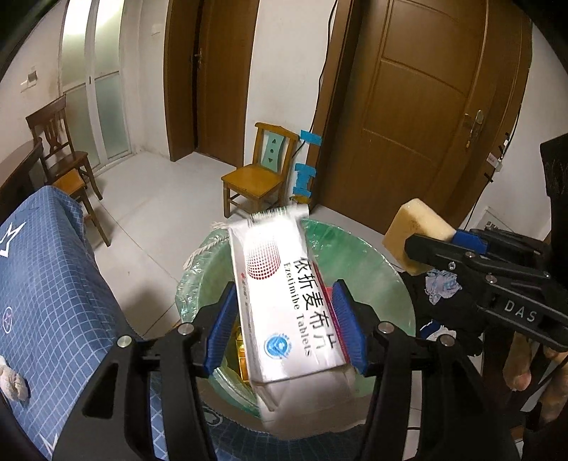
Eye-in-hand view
(1) Compute the depth of point (270,78) in camera coordinates.
Solution: ~37.1 inches
(2) What is the distance between point (215,383) and point (158,277), measured point to point?
Solution: ~40.3 inches
(3) Estimate how far from the lens point (183,250) is.
Solution: ~44.7 inches
(4) From where this photo was taken, how far away is point (179,225)?
Solution: ~49.6 inches
(5) What's the camera depth reading for point (158,277)?
Solution: ~38.9 inches
